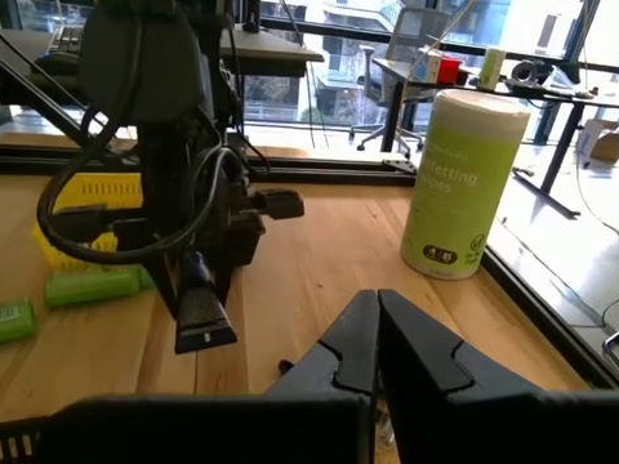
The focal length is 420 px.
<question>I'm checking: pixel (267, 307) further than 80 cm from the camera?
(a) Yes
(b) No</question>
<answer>(b) No</answer>
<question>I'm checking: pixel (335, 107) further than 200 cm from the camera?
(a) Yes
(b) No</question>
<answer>(a) Yes</answer>
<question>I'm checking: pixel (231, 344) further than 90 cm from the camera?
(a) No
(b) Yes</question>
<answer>(a) No</answer>
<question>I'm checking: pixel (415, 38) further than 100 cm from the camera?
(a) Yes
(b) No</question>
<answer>(a) Yes</answer>
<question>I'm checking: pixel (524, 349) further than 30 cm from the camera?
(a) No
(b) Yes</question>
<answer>(b) Yes</answer>
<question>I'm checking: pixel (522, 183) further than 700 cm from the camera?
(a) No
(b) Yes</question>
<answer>(a) No</answer>
